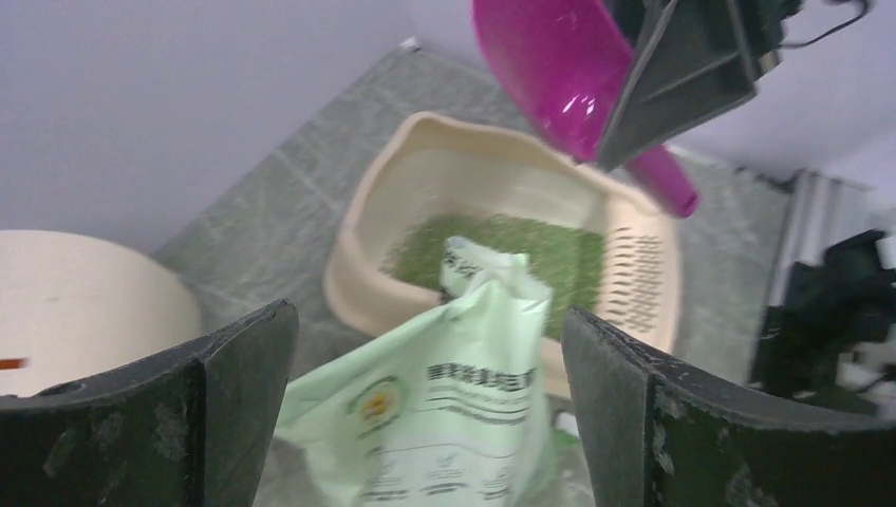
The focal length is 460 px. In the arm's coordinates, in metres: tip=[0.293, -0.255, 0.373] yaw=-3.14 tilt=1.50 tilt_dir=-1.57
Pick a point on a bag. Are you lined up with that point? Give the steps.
Bag: pixel (415, 417)
Where the gripper would land if it went straight down: (439, 452)
Offset right in the image ≈ -0.017 m
Offset up in the image ≈ 0.020 m
Image right, in the arm's axes = (cos(yaw), sin(yaw)) = (cos(-3.14), sin(-3.14)) = (-1.000, -0.002)
Image up, in the arm's axes = (-sin(yaw), cos(yaw)) = (0.002, -1.000)
Move = offset right × image right + offset up × image up = -0.017 × (-1.000, -0.002) + 0.020 × (0.002, -1.000) = (0.017, -0.020) m
Target = tip + move = (0.293, -0.255) + (0.017, -0.020) = (0.310, -0.275) m
Length of the move = √(0.017² + (-0.020)²) = 0.026 m
Lined up (within 0.02 m)? 0.026 ≥ 0.02, so no
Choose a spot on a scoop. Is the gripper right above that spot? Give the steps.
Scoop: pixel (555, 48)
Where the gripper would land if it went straight down: (439, 452)
Offset right in the image ≈ 0.052 m
Offset up in the image ≈ 0.117 m
Image right, in the arm's axes = (cos(yaw), sin(yaw)) = (cos(-3.14), sin(-3.14)) = (-1.000, -0.002)
Image up, in the arm's axes = (-sin(yaw), cos(yaw)) = (0.002, -1.000)
Move = offset right × image right + offset up × image up = 0.052 × (-1.000, -0.002) + 0.117 × (0.002, -1.000) = (-0.052, -0.117) m
Target = tip + move = (0.293, -0.255) + (-0.052, -0.117) = (0.241, -0.372) m
Length of the move = √((-0.052)² + (-0.117)²) = 0.128 m
Lined up (within 0.02 m)? 0.128 ≥ 0.02, so no
